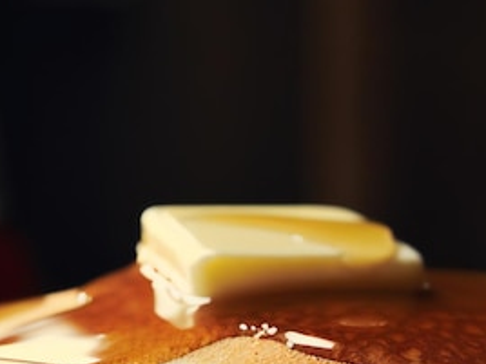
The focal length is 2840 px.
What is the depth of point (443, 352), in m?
0.404
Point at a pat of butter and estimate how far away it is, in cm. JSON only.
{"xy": [265, 252], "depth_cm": 42.5}
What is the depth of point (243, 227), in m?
0.437
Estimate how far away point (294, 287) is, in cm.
42.5
